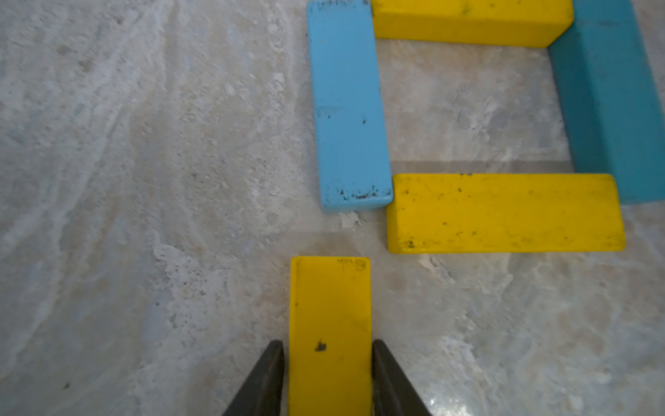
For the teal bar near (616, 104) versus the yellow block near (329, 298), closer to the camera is the yellow block.
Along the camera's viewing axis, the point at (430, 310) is 10 cm out.
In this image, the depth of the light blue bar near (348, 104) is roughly 10 cm.
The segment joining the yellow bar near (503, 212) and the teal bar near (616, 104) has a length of 7 cm.
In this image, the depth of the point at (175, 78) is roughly 11 cm.
